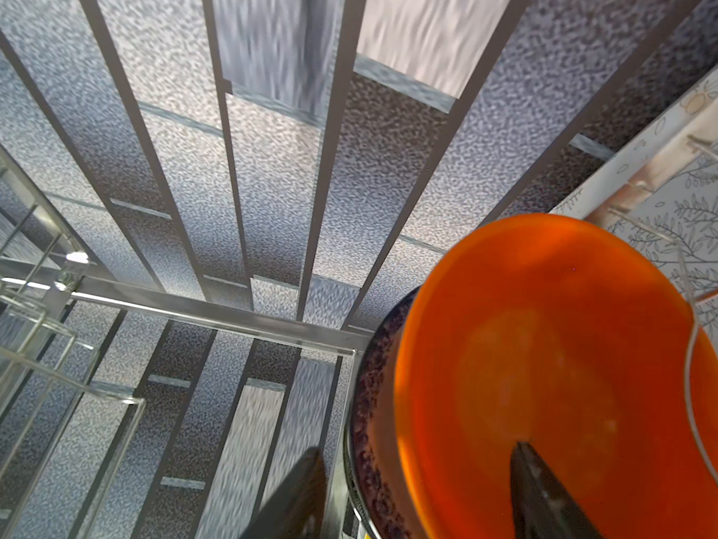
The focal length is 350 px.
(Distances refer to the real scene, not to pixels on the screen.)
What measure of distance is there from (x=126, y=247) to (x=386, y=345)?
607mm

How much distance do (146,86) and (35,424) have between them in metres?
0.633

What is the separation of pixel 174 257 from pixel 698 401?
2.164ft

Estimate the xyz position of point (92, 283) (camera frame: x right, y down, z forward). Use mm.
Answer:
(-501, 24, 773)

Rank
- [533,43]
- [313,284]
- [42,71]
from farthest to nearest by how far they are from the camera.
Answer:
[313,284], [42,71], [533,43]

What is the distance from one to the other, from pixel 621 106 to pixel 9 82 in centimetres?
51.9

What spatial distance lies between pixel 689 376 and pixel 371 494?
0.380 feet

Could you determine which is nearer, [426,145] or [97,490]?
[426,145]

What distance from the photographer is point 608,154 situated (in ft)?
0.840

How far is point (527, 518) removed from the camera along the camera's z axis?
0.079m

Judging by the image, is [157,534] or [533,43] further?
[157,534]

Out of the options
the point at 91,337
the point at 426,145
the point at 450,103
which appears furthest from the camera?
the point at 91,337

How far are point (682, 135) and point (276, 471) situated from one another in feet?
2.567

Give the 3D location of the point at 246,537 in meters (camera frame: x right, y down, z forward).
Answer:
(-0.020, 0.046, 0.070)

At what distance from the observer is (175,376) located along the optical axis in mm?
755

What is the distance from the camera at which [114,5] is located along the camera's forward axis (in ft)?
0.907

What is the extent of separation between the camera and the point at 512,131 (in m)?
0.267

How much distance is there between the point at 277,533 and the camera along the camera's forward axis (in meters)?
0.070

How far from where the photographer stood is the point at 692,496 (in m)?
0.094

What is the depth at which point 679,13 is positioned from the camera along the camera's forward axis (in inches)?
6.83

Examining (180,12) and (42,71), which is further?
(42,71)

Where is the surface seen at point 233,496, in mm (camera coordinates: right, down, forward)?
(-218, 383, 694)

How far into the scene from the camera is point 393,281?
0.534m
